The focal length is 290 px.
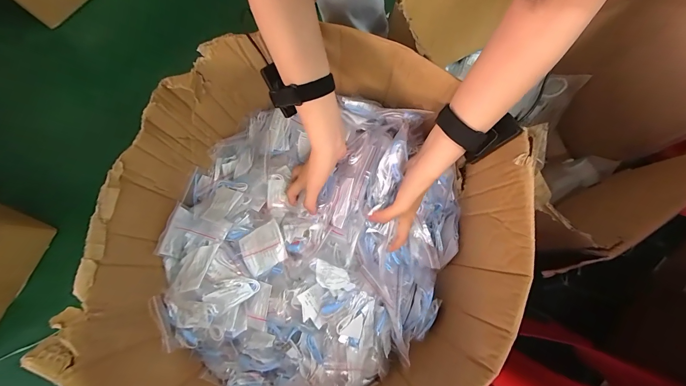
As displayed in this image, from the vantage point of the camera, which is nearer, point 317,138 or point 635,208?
point 317,138

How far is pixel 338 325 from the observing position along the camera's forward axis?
16.97 inches

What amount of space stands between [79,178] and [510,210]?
4.778ft

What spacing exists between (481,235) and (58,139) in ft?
4.598

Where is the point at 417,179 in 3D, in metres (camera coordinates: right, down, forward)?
(0.097, -0.018, 0.382)

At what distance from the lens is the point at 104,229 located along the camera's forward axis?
0.361 meters

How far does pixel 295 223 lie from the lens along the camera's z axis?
1.496ft

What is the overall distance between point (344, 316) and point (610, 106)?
30.31 inches

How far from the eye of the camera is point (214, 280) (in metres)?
0.471

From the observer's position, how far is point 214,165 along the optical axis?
1.853 ft

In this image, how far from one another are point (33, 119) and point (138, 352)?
1.077 m

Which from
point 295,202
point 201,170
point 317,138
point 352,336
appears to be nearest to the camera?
point 317,138

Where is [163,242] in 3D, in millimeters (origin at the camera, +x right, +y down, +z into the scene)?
(-288, 79, 472)

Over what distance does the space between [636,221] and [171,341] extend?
2.333 feet

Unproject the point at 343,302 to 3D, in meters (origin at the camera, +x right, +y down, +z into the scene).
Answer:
(0.001, 0.162, 0.436)

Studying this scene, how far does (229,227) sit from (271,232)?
0.286ft

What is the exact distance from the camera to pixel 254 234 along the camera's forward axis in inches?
19.05

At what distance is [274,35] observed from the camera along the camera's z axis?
0.329 metres

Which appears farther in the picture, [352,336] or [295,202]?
[295,202]

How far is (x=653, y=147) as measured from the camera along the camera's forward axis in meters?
0.617

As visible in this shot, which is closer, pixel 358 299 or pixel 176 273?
pixel 358 299

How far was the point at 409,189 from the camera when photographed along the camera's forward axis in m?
0.388

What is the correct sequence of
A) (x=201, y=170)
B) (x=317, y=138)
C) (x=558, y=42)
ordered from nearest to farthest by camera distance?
(x=558, y=42), (x=317, y=138), (x=201, y=170)
